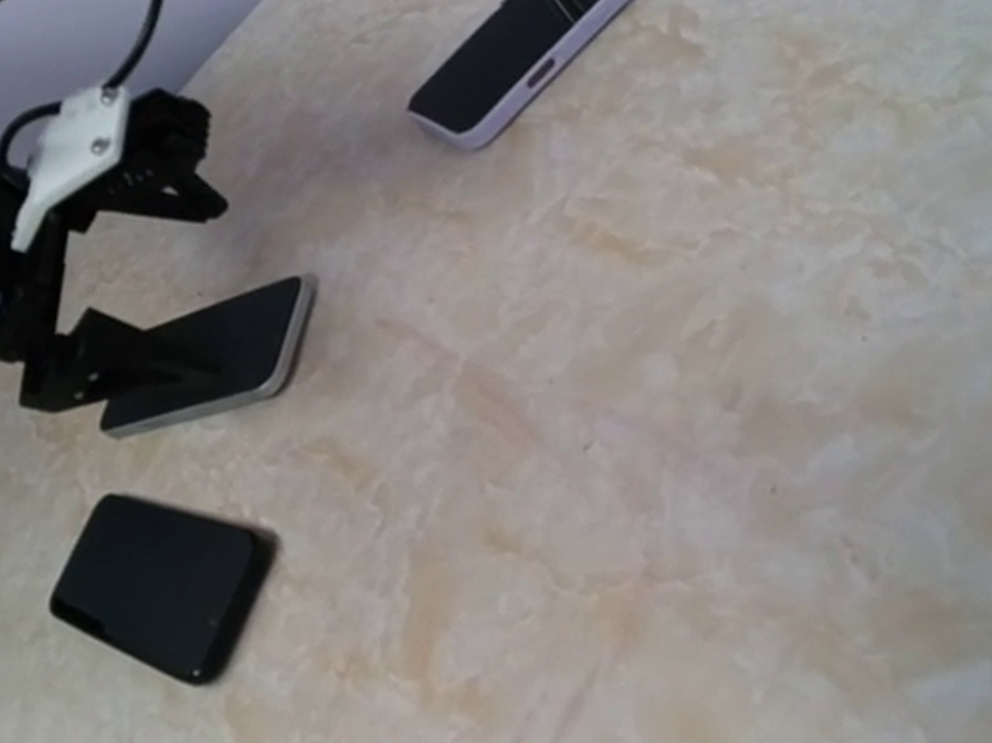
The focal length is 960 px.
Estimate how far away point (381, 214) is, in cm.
49.0
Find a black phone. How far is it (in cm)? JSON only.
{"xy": [159, 581], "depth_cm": 42.7}
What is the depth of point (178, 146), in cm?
35.0
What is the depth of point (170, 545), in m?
0.435
